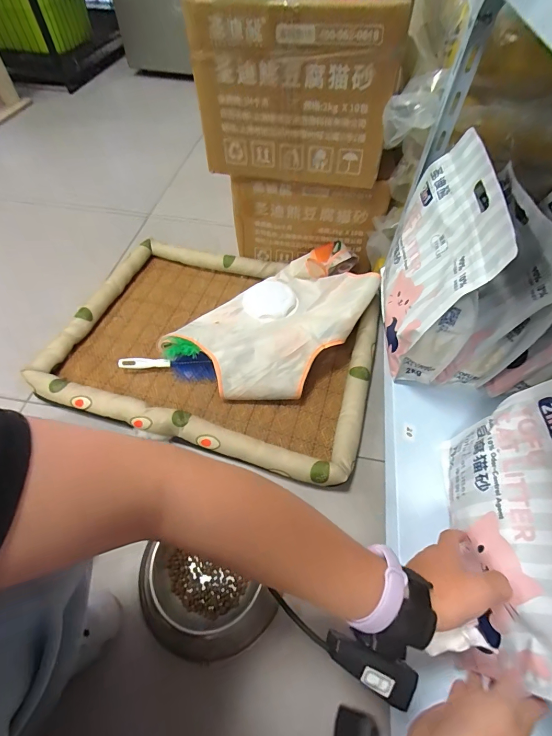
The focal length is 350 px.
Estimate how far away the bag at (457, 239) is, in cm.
53.2
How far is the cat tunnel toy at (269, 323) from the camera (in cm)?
70.0
